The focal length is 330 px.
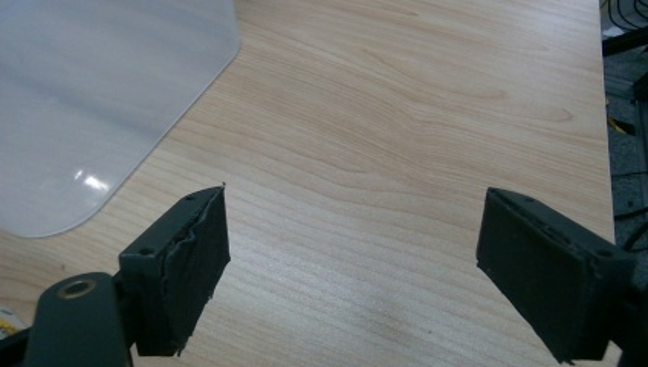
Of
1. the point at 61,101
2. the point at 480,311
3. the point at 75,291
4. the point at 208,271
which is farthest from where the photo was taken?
the point at 61,101

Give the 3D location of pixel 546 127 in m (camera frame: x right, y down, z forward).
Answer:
(0.136, -0.034, 0.201)

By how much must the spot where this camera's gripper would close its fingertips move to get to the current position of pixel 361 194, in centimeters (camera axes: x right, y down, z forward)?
(1.1, 0.0, 6.0)

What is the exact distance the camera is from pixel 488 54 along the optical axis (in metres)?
0.233

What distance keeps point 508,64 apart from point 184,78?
0.712ft

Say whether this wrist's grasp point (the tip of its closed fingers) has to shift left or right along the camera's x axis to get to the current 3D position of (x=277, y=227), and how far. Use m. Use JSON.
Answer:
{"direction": "left", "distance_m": 0.031}

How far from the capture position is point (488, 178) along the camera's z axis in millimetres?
181

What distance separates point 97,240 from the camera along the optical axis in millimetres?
153

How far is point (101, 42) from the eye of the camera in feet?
0.726

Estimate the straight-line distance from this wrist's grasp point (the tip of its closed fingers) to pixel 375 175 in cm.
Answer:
6.9

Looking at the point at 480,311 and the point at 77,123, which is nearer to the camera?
the point at 480,311

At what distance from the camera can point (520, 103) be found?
211 millimetres

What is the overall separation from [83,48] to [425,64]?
22.8 centimetres

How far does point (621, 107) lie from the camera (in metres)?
1.104

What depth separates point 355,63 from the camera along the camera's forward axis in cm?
22.2

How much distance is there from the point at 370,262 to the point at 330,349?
0.135ft

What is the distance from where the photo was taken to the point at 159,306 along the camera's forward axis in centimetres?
6.4

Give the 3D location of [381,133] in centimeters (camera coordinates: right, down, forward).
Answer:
(3.4, -2.9, 19.3)

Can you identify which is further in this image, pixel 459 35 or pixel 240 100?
pixel 459 35

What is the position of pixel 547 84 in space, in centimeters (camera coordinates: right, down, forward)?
(15.0, -6.6, 22.1)

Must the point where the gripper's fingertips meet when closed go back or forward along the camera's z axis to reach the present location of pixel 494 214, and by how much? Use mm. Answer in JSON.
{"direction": "back", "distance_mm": 24}

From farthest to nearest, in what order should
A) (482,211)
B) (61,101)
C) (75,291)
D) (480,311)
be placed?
(61,101), (482,211), (480,311), (75,291)

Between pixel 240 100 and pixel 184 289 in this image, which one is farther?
pixel 240 100

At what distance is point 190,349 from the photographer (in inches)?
5.23

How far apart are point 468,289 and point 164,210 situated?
5.85 inches

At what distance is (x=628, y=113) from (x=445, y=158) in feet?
4.330

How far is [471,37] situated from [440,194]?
0.460 feet
